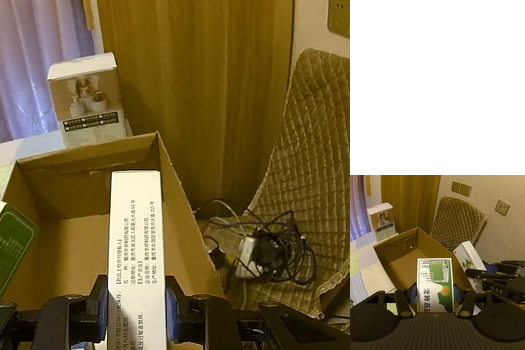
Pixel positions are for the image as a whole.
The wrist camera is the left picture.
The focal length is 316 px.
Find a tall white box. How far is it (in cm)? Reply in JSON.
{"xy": [136, 254], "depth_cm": 13.5}
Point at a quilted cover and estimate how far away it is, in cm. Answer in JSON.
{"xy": [343, 153], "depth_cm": 53.9}
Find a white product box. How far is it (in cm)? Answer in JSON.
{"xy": [89, 98], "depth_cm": 57.1}
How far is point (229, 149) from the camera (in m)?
0.90
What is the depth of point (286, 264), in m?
0.74
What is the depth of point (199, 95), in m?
0.77
